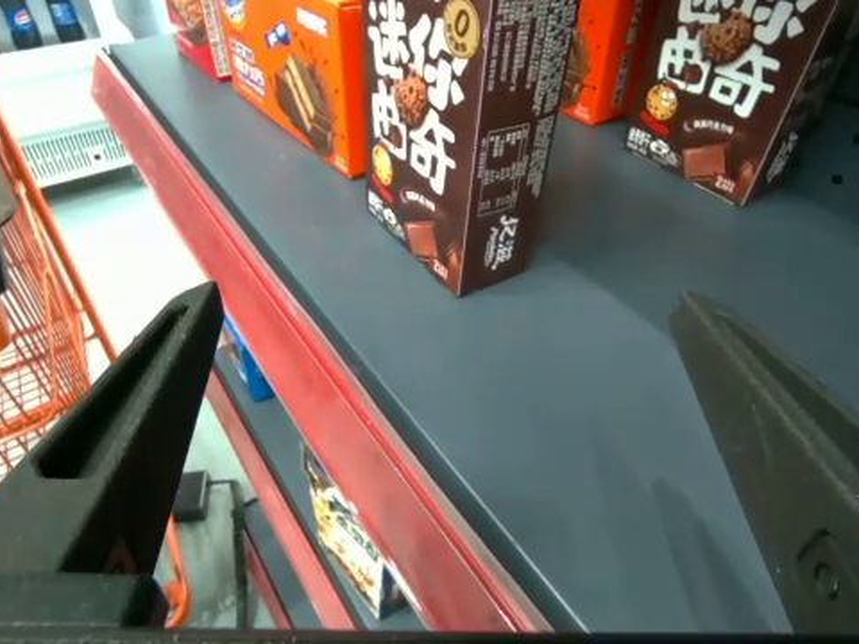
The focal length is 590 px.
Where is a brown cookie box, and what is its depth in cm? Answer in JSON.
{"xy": [455, 145], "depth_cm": 26.9}
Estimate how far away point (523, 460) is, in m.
0.234
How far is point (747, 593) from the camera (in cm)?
20.1
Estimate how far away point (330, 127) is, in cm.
37.6
